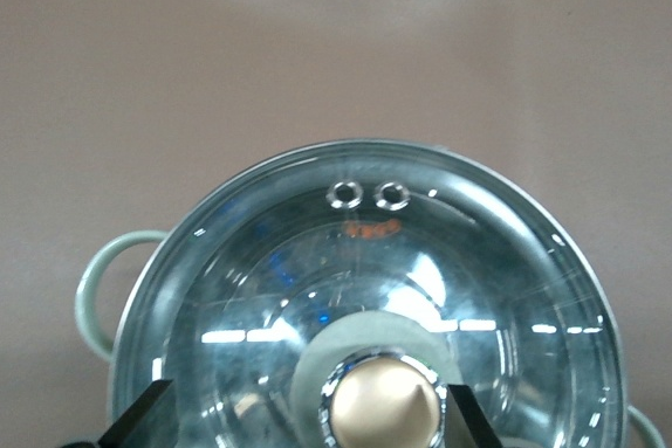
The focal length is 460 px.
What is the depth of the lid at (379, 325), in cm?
20.6
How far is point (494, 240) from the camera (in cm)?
21.1
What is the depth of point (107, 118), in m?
0.367
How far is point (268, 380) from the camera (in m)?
0.209
